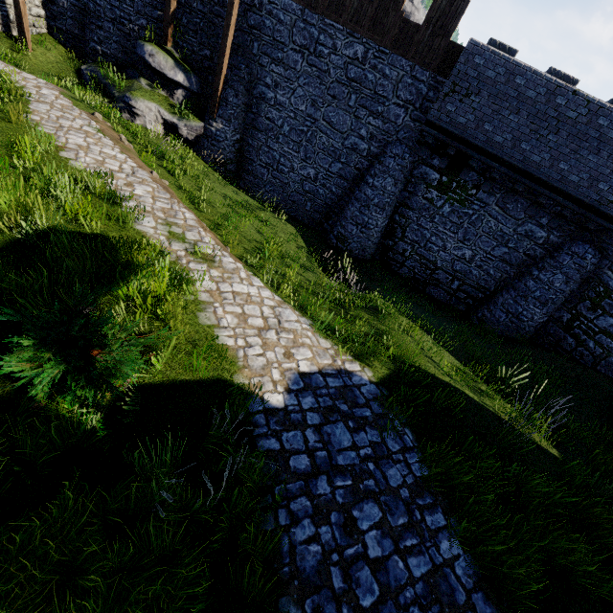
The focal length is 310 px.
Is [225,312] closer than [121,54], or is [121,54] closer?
[225,312]

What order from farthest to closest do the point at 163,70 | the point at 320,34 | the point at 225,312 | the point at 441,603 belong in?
the point at 163,70 > the point at 320,34 > the point at 225,312 > the point at 441,603

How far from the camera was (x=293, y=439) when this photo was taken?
14.9ft

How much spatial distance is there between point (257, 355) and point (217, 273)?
2.33 meters

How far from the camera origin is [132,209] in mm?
7141

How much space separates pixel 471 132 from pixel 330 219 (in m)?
6.75

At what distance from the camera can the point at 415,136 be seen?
12867 millimetres

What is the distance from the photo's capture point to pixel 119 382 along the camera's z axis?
13.1 ft

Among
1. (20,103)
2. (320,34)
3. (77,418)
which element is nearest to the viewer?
(77,418)

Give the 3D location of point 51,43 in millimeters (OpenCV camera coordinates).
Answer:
(-11842, -12197, 14219)

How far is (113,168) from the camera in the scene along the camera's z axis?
27.0ft

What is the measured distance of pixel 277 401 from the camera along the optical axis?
192 inches

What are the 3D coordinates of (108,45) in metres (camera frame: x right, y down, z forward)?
(-9.14, -12.06, 14.16)

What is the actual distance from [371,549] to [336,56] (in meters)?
16.0

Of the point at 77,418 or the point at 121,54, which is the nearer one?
the point at 77,418

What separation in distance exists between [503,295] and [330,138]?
10.5 meters

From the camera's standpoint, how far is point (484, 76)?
1084 cm

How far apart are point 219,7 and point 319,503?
1867cm

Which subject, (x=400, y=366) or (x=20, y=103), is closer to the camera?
(x=400, y=366)

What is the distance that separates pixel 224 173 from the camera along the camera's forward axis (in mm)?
15875

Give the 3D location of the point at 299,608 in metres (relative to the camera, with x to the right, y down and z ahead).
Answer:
(-0.08, 3.18, 3.23)

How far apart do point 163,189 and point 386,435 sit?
8.29 m

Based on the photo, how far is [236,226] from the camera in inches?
408
